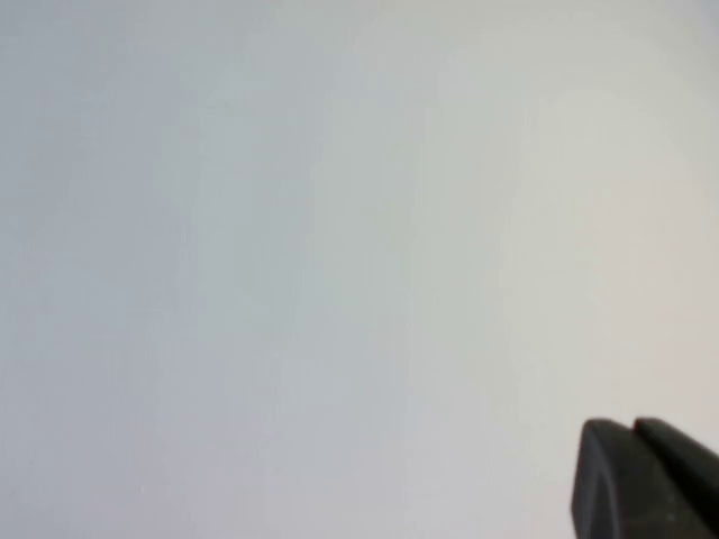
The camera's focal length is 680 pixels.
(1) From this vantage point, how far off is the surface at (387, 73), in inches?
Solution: 25.3in
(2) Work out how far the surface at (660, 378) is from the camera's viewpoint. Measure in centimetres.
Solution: 64.9cm
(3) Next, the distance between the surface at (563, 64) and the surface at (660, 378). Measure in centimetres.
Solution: 31.6cm
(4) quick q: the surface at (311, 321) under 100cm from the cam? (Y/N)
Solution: Y
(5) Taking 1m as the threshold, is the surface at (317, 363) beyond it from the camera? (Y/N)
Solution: N
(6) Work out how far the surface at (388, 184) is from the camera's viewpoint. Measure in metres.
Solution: 0.636m
